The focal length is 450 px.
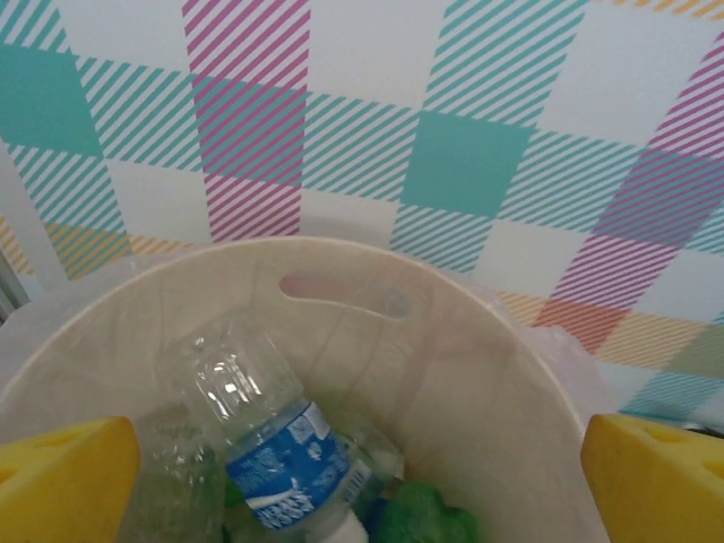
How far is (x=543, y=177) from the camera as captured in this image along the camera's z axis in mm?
363

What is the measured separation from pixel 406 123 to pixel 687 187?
23.5cm

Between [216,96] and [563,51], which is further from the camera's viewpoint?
[216,96]

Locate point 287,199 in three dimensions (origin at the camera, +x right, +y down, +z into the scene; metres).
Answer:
(-0.061, -0.066, 0.401)

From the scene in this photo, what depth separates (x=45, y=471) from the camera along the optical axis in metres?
0.07

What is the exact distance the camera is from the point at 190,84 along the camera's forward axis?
0.33m

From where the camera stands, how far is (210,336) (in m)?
0.30

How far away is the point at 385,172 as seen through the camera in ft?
1.23

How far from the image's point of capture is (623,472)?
0.08 metres

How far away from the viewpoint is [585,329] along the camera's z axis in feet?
1.60

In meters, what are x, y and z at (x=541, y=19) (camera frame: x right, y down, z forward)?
(0.120, -0.164, 0.284)

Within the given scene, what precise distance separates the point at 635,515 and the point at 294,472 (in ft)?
0.63

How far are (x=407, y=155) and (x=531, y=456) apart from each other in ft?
0.77

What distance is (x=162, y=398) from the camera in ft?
0.94

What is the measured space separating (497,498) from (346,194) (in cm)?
25.9

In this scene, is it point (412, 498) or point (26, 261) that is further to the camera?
point (26, 261)

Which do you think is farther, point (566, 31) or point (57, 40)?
point (57, 40)
